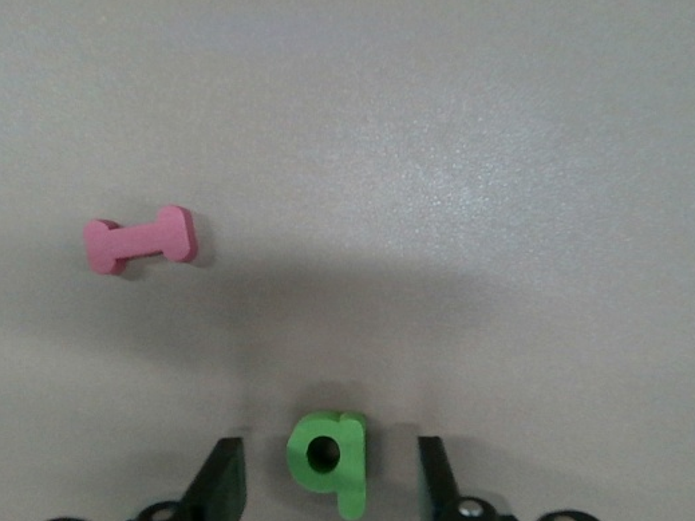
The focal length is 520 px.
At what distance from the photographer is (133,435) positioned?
0.165 metres

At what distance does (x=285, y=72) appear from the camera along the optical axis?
0.522ft

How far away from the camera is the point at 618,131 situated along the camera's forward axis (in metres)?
0.156

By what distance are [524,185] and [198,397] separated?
0.397 feet

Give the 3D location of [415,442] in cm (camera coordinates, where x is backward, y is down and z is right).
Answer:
(-16.2, 5.8, 2.2)

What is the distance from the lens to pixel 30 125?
0.162 m

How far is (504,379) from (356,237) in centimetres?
6.4

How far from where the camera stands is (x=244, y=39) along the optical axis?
159 millimetres

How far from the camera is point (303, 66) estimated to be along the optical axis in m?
0.159

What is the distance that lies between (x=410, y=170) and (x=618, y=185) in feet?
0.211

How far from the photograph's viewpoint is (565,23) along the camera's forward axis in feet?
0.510

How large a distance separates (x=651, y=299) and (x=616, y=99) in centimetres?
6.3

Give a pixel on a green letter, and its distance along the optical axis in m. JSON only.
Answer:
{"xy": [328, 458], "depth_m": 0.164}

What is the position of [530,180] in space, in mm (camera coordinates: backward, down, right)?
(-158, -25, 56)

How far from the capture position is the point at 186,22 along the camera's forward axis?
15.9 cm
